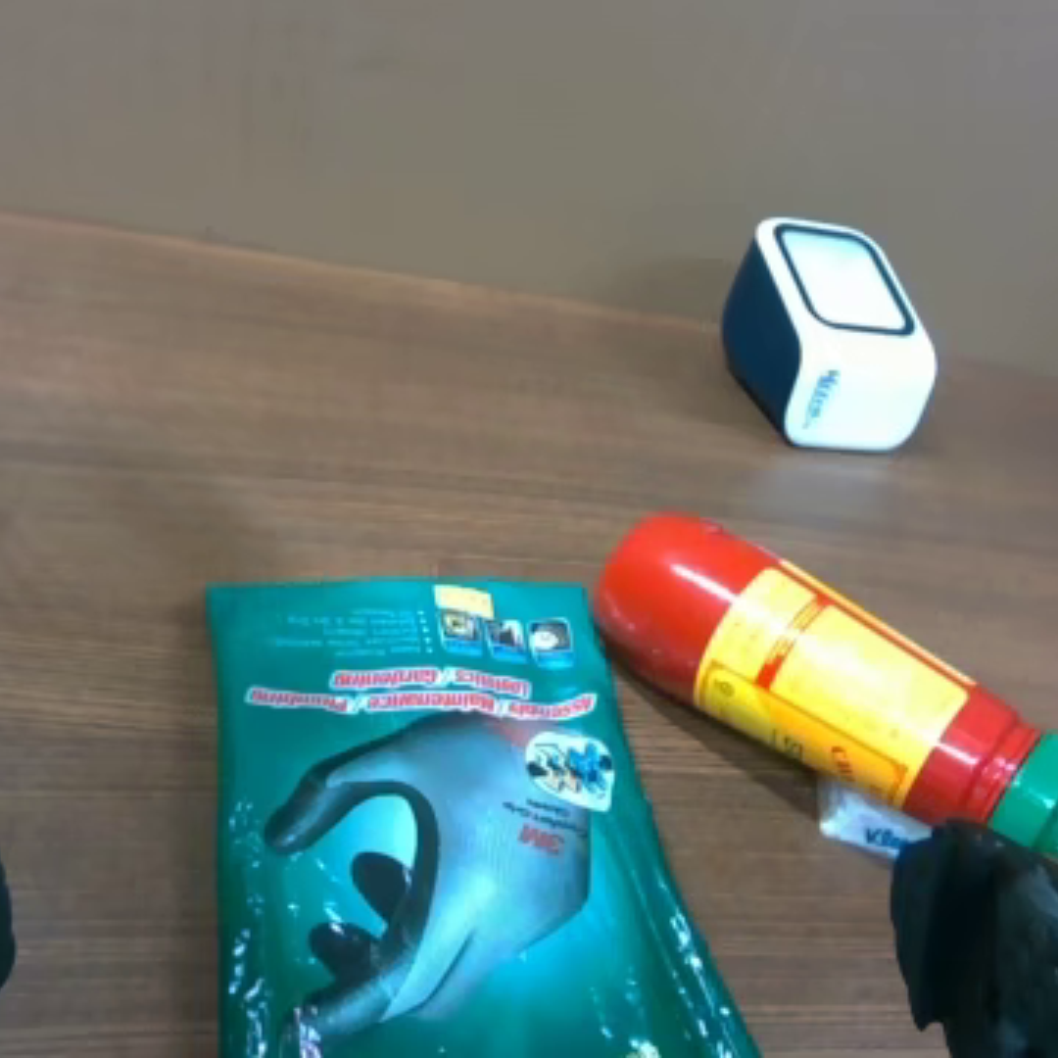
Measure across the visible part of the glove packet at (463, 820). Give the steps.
Physical size ≈ 12.5 cm
Endpoints: (221, 827), (650, 815)
Size in the image = √((650 - 221)² + (827 - 815)²) = 429 px
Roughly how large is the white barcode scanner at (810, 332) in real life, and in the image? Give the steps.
Physical size ≈ 11.7 cm
Endpoints: (722, 324), (930, 345)
Size in the image = √((930 - 722)² + (345 - 324)²) = 209 px
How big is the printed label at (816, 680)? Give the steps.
Physical size ≈ 7.1 cm
Endpoints: (723, 622), (927, 750)
Size in the image = √((927 - 723)² + (750 - 622)²) = 241 px
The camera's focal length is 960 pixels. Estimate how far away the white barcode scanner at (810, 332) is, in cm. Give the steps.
Distance = focal length × physical size / size in the image = 960 × 11.7 / 209 = 53.7 cm
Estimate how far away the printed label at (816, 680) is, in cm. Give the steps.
Distance = focal length × physical size / size in the image = 960 × 7.1 / 241 = 28.3 cm
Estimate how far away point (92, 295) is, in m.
0.505
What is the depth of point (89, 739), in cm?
28.7
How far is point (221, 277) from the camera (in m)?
0.551
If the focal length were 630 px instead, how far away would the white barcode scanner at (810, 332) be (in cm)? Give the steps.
Distance = focal length × physical size / size in the image = 630 × 11.7 / 209 = 35.3 cm
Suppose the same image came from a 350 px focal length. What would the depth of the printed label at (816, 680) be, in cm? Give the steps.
Distance = focal length × physical size / size in the image = 350 × 7.1 / 241 = 10.3 cm
